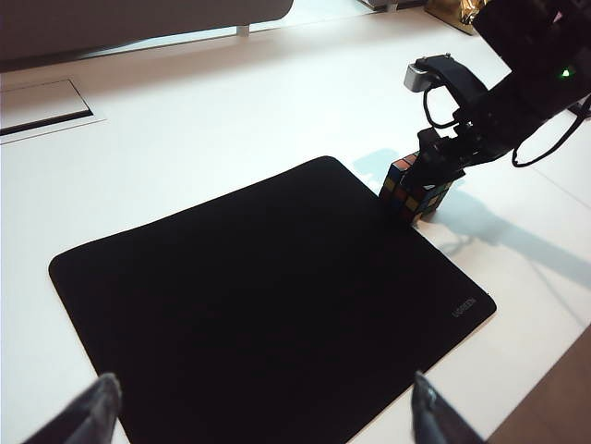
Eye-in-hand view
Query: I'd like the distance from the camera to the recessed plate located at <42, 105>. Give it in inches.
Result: 21.4in
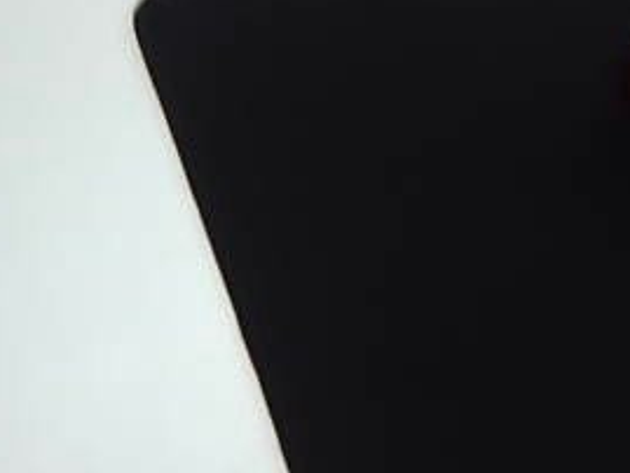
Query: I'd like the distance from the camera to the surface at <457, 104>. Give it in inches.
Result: 14.3in
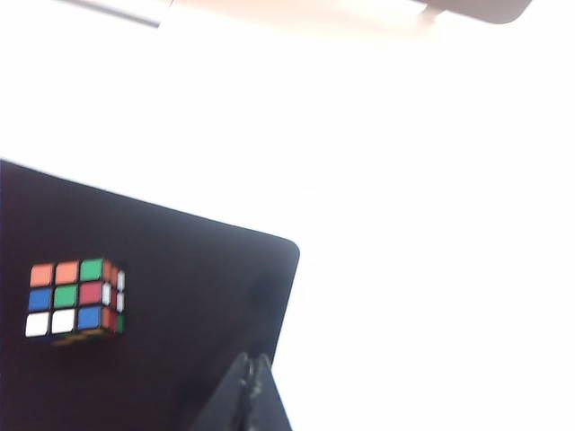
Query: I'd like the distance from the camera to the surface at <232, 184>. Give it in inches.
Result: 17.2in
